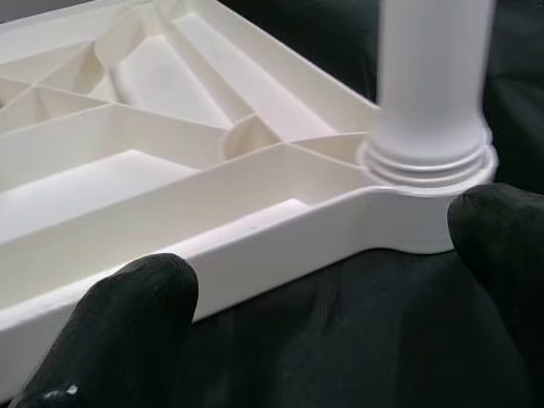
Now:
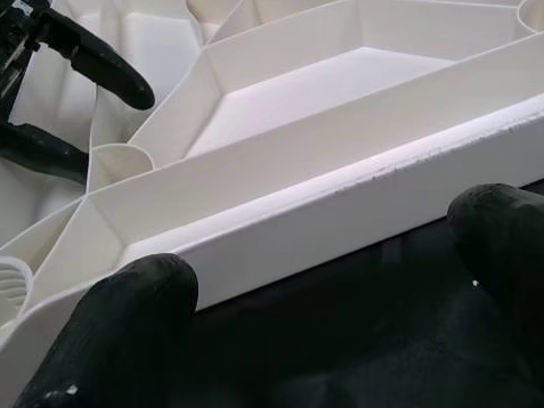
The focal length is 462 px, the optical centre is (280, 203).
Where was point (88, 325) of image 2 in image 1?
on the gripper
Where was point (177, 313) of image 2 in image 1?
on the gripper
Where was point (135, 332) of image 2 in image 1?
on the gripper
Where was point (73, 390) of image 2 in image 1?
on the gripper
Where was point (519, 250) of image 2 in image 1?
on the gripper
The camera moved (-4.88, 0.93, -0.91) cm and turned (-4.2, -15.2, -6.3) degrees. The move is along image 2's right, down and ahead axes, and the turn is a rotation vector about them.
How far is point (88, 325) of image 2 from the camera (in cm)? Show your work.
Same point in image 1: it moves with the camera, so can't triangulate
Estimated depth ≈ 6.7 cm
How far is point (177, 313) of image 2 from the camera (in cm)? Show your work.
Same point in image 1: it moves with the camera, so can't triangulate
Estimated depth ≈ 8.9 cm
